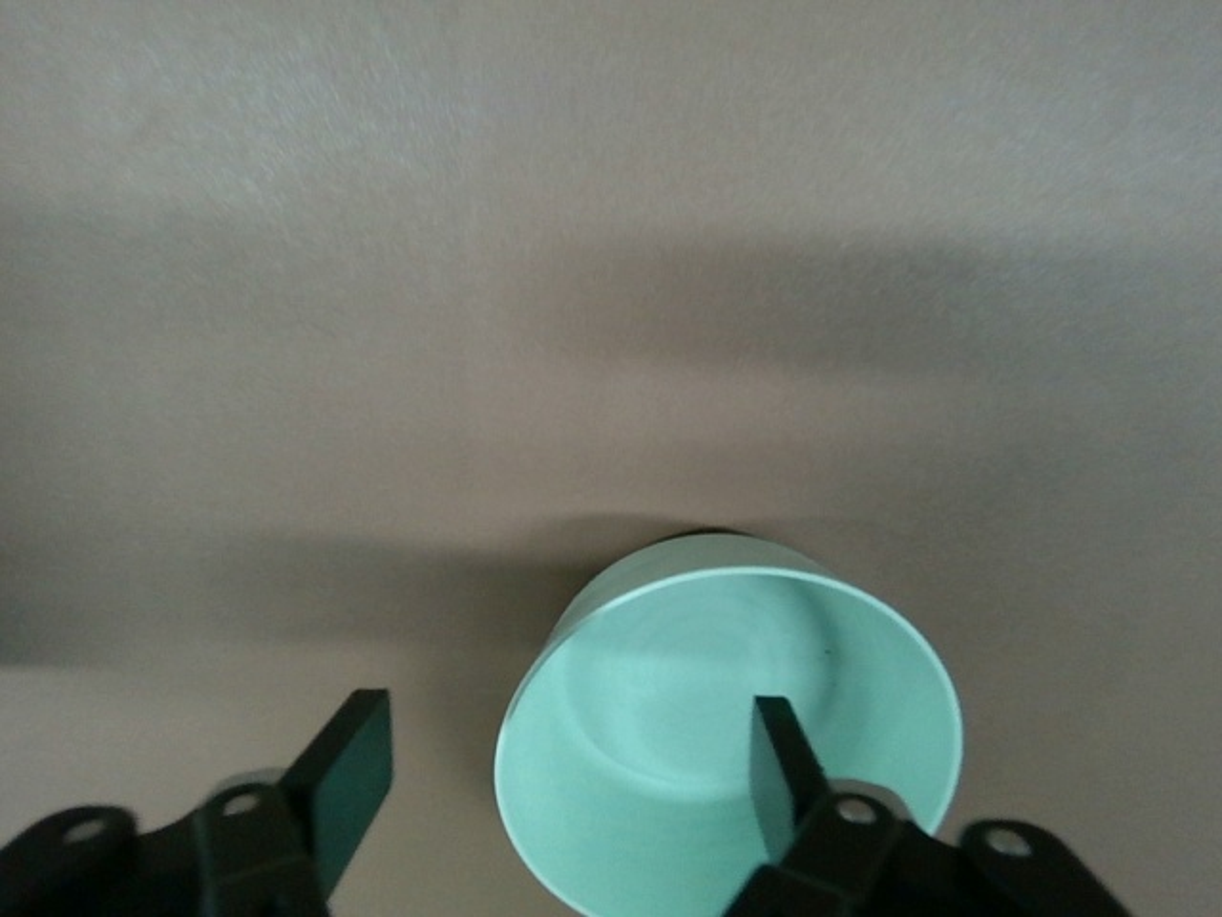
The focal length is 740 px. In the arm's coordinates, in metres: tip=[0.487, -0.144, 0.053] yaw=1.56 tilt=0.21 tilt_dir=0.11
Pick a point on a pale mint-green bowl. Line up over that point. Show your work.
Pale mint-green bowl: pixel (726, 734)
Going straight down, the gripper lands at: (576, 620)
Error right in the image: about 0.045 m
Error up in the image: about -0.044 m
Image right, in the arm's axes = (cos(yaw), sin(yaw)) = (cos(1.56), sin(1.56)) = (0.011, 1.000)
Image up, in the arm's axes = (-sin(yaw), cos(yaw)) = (-1.000, 0.011)
Move = error right * image right + error up * image up = 0.045 * (0.011, 1.000) + (-0.044) * (-1.000, 0.011) = (0.044, 0.045) m
New position = tip + move = (0.487, -0.144) + (0.044, 0.045) = (0.531, -0.099) m
Distance to move = sqrt(0.044^2 + 0.045^2) = 0.063 m
Lined up before the move (within 0.02 m)? 0.063 >= 0.02, so no
